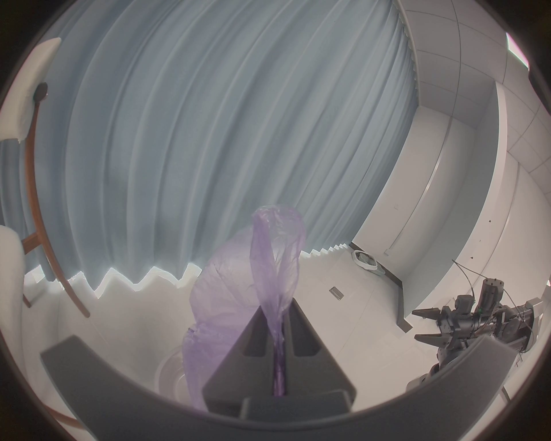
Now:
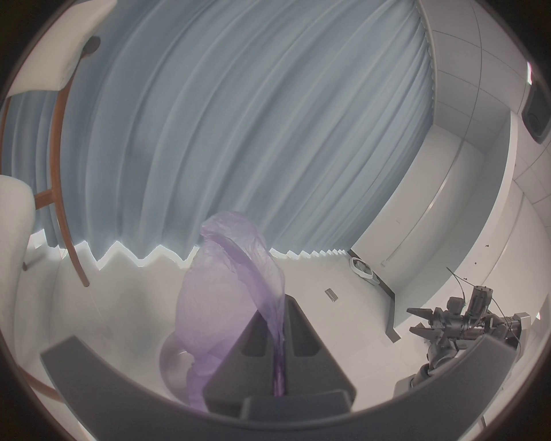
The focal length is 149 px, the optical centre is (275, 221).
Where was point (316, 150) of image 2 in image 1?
[299, 148]
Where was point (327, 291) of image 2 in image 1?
[332, 290]
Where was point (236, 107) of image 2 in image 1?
[204, 116]
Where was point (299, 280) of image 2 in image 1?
[301, 282]
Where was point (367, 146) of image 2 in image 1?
[354, 136]
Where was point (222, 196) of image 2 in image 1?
[207, 210]
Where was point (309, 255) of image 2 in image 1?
[309, 255]
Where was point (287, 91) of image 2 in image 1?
[259, 91]
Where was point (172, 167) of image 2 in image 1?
[151, 189]
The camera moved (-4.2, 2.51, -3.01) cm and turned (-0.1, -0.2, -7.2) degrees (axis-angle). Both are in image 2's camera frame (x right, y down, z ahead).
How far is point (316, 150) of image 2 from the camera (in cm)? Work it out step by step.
Match in image 1: (299, 148)
Lens distortion: small
Without the rotation = (299, 148) rotated by (0.1, 0.2, 7.2) degrees = (309, 151)
Disparity in x = 309 - 316 = -7 px, too small to triangulate
Estimated depth: about 64.0 cm
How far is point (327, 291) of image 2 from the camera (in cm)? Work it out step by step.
Match in image 1: (332, 290)
Lens distortion: too large to triangulate
Estimated depth: about 109.4 cm
